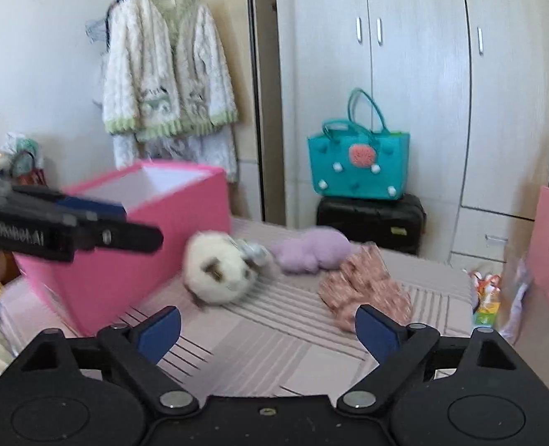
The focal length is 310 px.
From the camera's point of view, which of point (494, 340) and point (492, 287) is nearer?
point (494, 340)

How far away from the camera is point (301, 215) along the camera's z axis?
4.340 ft

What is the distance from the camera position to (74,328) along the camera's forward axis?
10.84 inches

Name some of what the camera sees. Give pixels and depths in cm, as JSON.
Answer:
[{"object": "open pink box", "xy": [171, 210], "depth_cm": 36.7}, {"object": "fleece jacket", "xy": [167, 77], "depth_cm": 105.9}, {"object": "purple plush", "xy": [308, 252], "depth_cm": 38.3}, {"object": "crumpled pink floral cloth", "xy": [363, 289], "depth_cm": 32.3}]

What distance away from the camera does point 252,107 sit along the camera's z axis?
1.35 meters

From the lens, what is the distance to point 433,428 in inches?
1.63

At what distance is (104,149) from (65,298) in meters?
1.58

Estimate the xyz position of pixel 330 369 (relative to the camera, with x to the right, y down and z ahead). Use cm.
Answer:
(5.0, 12.9, 24.9)

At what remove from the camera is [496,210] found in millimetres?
923

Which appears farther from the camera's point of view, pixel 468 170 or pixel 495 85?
pixel 468 170

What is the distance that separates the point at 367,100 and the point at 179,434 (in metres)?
1.14

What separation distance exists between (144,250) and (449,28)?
112.6cm

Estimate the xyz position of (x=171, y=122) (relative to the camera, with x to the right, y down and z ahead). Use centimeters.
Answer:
(-39.5, -39.3, 110.9)

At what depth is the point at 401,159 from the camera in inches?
34.70

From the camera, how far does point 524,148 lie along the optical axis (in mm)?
793

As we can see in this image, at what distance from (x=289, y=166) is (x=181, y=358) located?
1068 mm

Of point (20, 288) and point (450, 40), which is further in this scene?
point (450, 40)

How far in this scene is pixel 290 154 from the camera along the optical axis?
1.24 m
